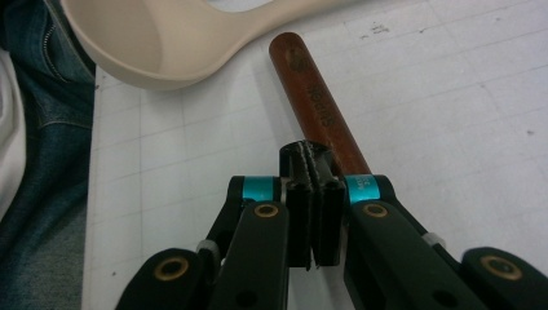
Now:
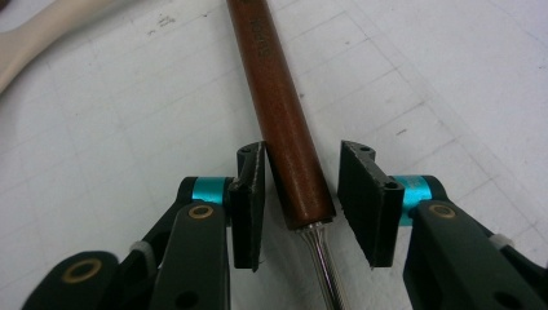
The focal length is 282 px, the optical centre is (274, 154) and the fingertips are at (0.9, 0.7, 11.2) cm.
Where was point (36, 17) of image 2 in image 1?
[271, 3]
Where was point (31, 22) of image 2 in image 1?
[266, 7]
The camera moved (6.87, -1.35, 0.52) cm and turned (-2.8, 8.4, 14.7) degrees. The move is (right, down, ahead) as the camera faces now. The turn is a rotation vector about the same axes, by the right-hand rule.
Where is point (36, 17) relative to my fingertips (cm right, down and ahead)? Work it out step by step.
In image 1: (271, 3)
Lens distortion: small
Without the rotation = (271, 3) rotated by (2.8, -8.4, -14.7) degrees = (187, -7)
Disparity in x = 187 − 36 = 151 px
Pixels from centre = 187 − 274 = -87 px
Depth = (focal length × move right − pixels from centre × move ahead) / disparity = (282 × 6.87 − (-87) × 0.52) / 151 = (1937.34 − (-45.24)) / 151 = 1982.58 / 151 = 13.1 cm
Right of the camera = (x − centre x) × depth / focal length = (36 − 274) × 13.1 / 282 = -11.1 cm
Down from the camera = (y − centre y) × depth / focal length = (17 − 154) × 13.1 / 282 = -6.4 cm
From the fingertips = (right, down, depth) − fingertips = (-11.1, -6.4, 13.1) − (0.9, 0.7, 11.2) = (-12.0, -7.1, 1.9) cm
Between the fingers? no
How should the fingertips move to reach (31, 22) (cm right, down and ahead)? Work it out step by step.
In image 1: (266, 7)
Lens distortion: small
Without the rotation = (266, 7) rotated by (2.8, -8.4, -14.7) degrees = (183, -2)
Disparity in x = 183 − 31 = 152 px
Pixels from centre = 183 − 274 = -91 px
Depth = (focal length × move right − pixels from centre × move ahead) / disparity = (282 × 6.87 − (-91) × 0.52) / 152 = (1937.34 − (-47.32)) / 152 = 1984.66 / 152 = 13.1 cm
Right of the camera = (x − centre x) × depth / focal length = (31 − 274) × 13.1 / 282 = -11.3 cm
Down from the camera = (y − centre y) × depth / focal length = (22 − 154) × 13.1 / 282 = -6.1 cm
From the fingertips = (right, down, depth) − fingertips = (-11.3, -6.1, 13.1) − (0.9, 0.7, 11.2) = (-12.2, -6.8, 1.9) cm
Between the fingers? no
